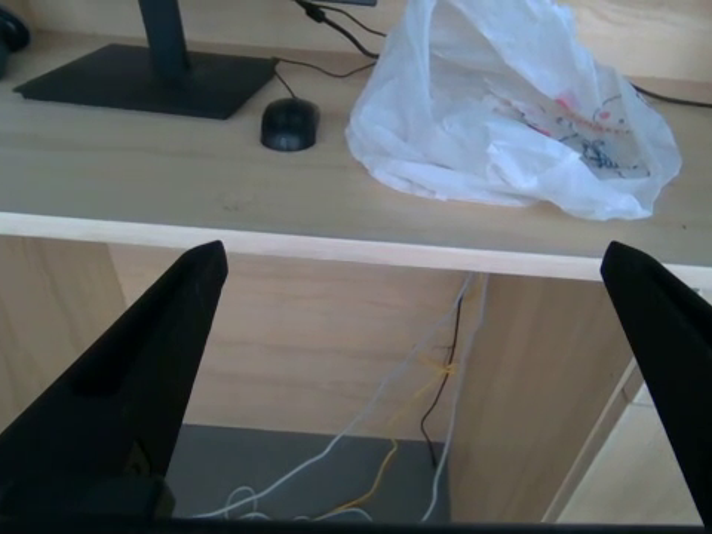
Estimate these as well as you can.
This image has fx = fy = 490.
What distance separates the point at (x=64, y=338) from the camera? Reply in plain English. 34.6 in or so.
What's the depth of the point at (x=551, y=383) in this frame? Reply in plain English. I'd say 22.9 in.
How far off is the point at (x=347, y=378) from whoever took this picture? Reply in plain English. It's 45.3 in away.
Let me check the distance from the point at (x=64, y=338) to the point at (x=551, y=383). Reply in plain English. They're about 31.6 in apart.
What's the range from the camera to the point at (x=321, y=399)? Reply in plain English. 47.4 in from the camera.
